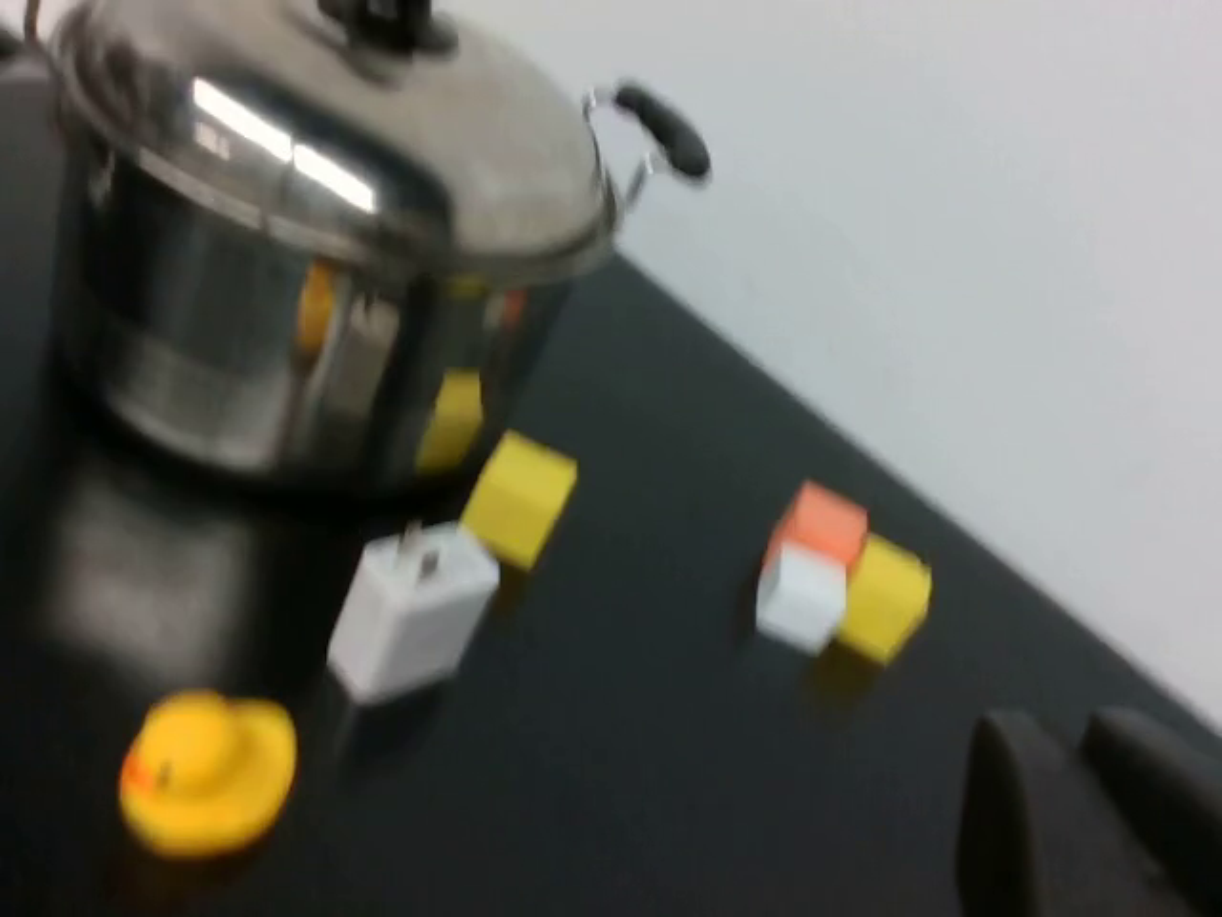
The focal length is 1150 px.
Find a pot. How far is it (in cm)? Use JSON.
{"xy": [210, 363], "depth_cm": 43.7}
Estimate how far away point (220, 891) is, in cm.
34.6
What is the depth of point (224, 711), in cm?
35.9
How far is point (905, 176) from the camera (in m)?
0.661
